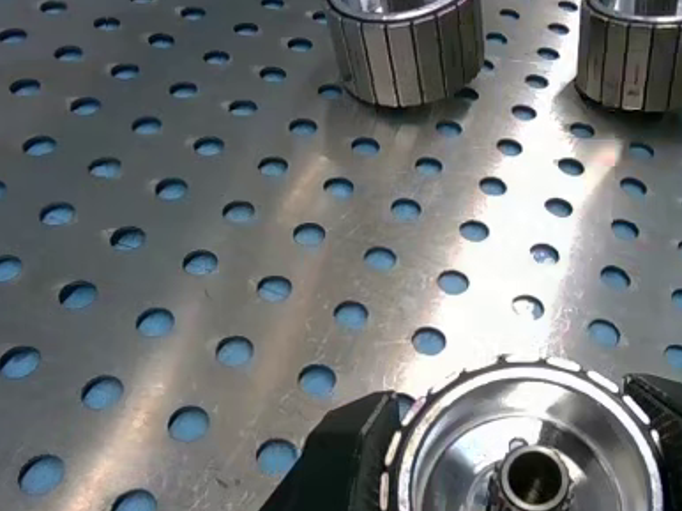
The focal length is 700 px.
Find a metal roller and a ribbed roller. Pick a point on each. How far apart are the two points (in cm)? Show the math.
Metal roller: pixel (403, 6), depth ≈ 17.6 cm
Ribbed roller: pixel (654, 29), depth ≈ 16.9 cm
Difference in the image plane ≈ 6.2 cm
Depth difference = 17.6 − 16.9 = 0.7 cm
Distance = √(difference in the image plane² + depth difference²) = √(6.2² + 0.7²) = 6.2 cm
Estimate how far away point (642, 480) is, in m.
0.093
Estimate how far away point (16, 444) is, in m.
0.113
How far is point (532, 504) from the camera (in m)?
0.092
